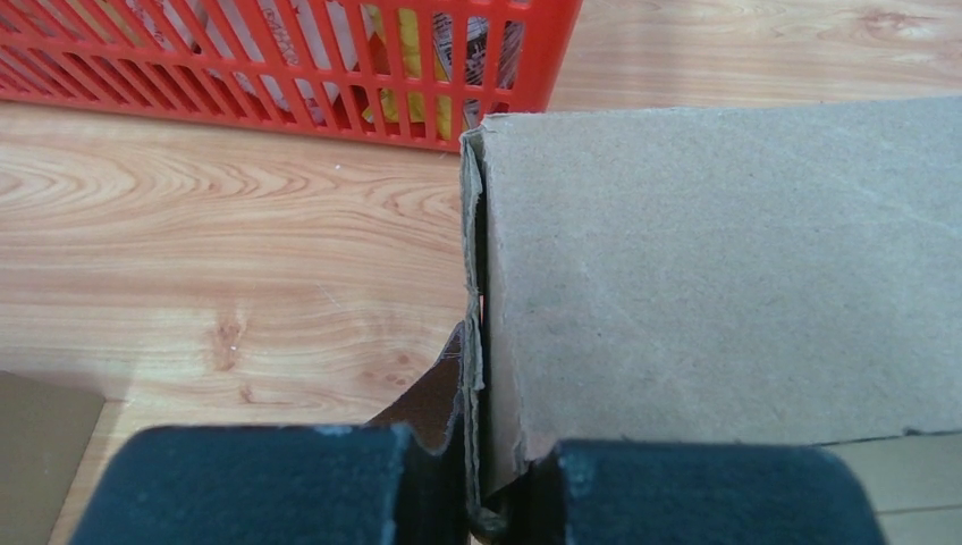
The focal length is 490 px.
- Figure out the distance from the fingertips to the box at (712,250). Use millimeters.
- The box at (712,250) is 82 mm away.
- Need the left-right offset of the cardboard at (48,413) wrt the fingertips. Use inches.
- 7.3 in to the left, approximately.
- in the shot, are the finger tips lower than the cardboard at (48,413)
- No.
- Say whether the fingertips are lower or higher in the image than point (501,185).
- In the image, the fingertips appear lower than point (501,185).
